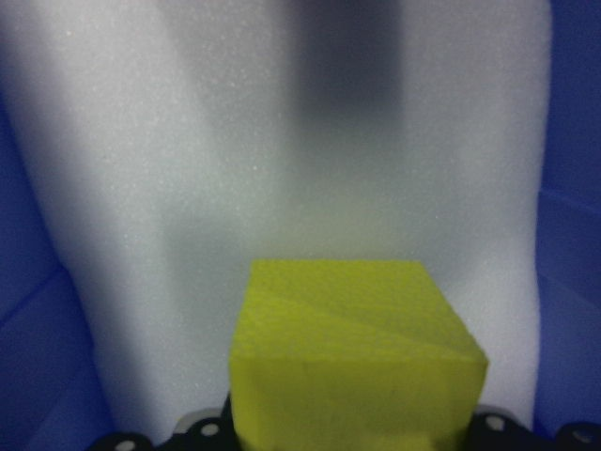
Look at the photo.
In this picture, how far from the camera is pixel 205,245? About 14.9 cm from the camera.
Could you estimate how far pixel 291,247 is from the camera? Looks like 15.3 cm.
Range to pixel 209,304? Pixel 209,304 sits about 15.5 cm away.
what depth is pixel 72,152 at Approximately 13.7 cm.
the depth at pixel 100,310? The depth is 15.5 cm.
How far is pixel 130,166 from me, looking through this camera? It's about 13.9 cm away.
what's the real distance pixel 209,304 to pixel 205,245 roughly 2.2 cm
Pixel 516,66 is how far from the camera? Around 13.9 cm.
